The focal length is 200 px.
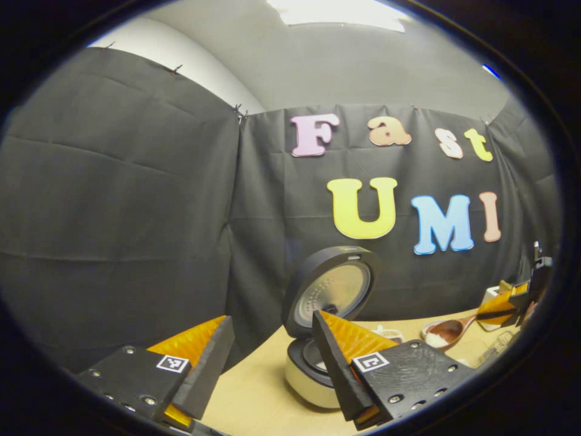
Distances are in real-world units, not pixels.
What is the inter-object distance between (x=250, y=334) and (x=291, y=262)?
585 mm

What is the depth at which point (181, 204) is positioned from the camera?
2.627 feet

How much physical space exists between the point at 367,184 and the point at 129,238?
1.13 metres

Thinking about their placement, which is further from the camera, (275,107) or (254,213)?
(275,107)

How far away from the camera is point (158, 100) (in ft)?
2.07

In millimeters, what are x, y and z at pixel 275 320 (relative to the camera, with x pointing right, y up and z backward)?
(-68, -646, -935)

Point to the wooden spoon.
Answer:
[446,331]

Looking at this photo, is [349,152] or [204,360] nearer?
[204,360]

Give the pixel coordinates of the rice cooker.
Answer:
(308, 375)

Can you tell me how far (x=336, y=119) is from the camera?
3.551 feet

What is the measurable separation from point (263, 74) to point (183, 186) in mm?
2711

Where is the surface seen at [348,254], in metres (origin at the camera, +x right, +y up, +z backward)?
(0.119, -0.081, -0.371)

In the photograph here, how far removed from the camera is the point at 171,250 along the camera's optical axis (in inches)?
28.56

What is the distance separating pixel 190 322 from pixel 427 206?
137.0cm

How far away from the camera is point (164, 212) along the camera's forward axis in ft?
2.35

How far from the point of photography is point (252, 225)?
41.69 inches

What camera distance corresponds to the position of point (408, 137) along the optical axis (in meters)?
0.92

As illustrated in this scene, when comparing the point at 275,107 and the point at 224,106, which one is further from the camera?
the point at 275,107

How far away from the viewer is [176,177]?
2.568 ft
